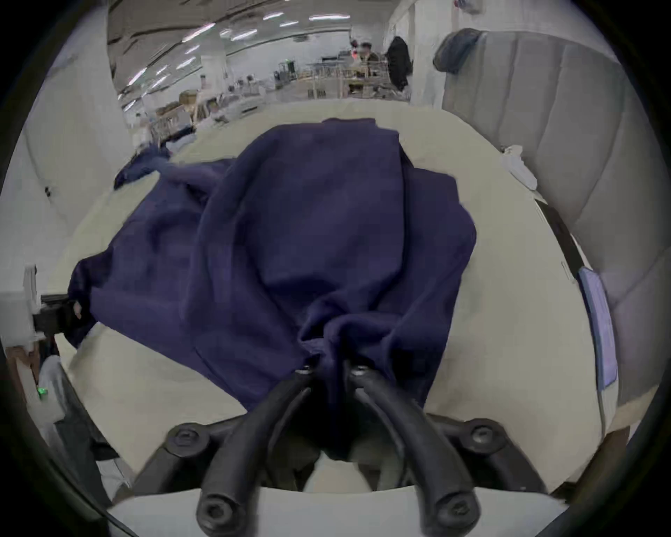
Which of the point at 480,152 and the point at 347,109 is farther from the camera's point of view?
the point at 347,109

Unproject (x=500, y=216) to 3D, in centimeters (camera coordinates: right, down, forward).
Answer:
(18.6, -6.0, 16.7)

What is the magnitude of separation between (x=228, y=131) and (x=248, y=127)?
74 mm

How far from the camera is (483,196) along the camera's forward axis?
0.612 ft

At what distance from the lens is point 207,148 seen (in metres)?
0.34

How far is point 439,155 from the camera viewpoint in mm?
245

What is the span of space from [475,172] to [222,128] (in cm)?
68.5

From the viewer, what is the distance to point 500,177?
22.0 centimetres

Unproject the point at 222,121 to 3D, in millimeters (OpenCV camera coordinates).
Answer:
(-450, -589, 564)

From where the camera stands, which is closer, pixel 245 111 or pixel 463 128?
pixel 463 128

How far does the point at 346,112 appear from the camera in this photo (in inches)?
15.74

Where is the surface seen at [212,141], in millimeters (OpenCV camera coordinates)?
(-318, -332, 379)

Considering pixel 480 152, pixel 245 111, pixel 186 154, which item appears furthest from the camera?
pixel 245 111

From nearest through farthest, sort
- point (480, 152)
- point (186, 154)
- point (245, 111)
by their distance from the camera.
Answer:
point (480, 152)
point (186, 154)
point (245, 111)

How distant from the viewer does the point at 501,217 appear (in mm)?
166

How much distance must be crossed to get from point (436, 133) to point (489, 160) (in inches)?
4.91

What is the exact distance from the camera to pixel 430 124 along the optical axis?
0.35 m

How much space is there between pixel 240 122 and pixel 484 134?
2.395 feet

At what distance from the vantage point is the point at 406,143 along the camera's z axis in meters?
0.27

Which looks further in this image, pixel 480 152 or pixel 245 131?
pixel 245 131

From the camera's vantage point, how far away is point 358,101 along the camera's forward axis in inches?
20.67

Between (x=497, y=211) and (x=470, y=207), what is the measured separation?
40 mm

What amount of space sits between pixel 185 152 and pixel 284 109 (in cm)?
34.2
